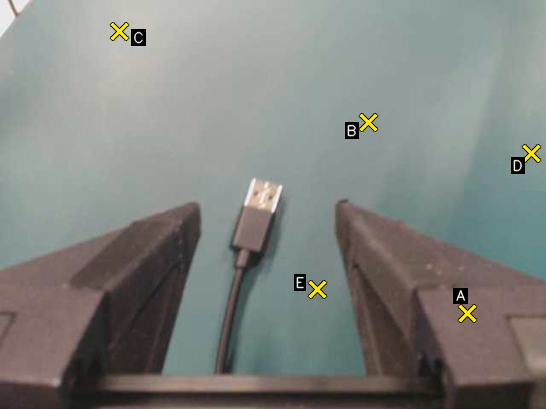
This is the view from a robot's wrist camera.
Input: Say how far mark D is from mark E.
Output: 10.9 cm
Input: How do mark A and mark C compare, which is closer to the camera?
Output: mark A
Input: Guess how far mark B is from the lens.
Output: 23.4 cm
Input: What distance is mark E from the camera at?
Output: 20.7 cm
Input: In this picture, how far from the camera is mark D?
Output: 23.2 cm
